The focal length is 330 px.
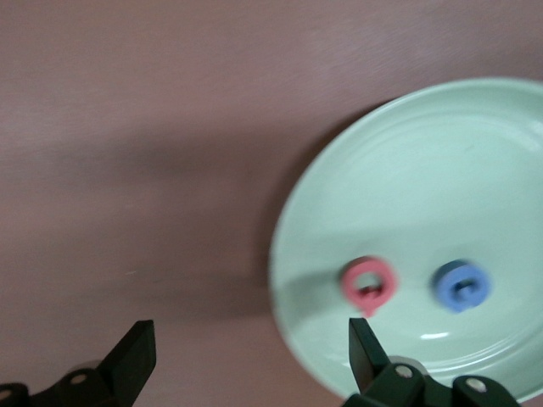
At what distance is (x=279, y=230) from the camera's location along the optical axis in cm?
16.9

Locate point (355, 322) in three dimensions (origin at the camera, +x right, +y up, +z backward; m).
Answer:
(0.035, -0.050, -0.140)

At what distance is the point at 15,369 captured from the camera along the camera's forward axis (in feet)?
0.774

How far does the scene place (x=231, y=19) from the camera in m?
0.169

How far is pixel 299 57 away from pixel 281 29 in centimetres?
1.7

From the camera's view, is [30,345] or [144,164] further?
[30,345]

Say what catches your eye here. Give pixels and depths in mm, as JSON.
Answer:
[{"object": "blue letter", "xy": [461, 285], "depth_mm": 199}, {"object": "pink letter", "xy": [369, 284], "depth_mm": 202}, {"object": "mint green plate", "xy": [474, 170], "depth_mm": 182}]

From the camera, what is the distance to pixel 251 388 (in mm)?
233

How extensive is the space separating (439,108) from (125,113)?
0.168 m

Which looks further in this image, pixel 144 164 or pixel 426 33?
pixel 144 164

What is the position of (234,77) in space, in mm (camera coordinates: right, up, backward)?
(-21, 69, -177)

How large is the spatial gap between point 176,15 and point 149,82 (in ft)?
0.123

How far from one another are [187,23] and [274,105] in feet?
0.203

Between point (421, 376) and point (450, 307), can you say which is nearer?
point (421, 376)

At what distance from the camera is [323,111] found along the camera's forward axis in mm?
180

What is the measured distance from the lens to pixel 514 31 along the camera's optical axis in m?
0.166

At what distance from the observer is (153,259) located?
208mm

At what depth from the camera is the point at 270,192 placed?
0.193m
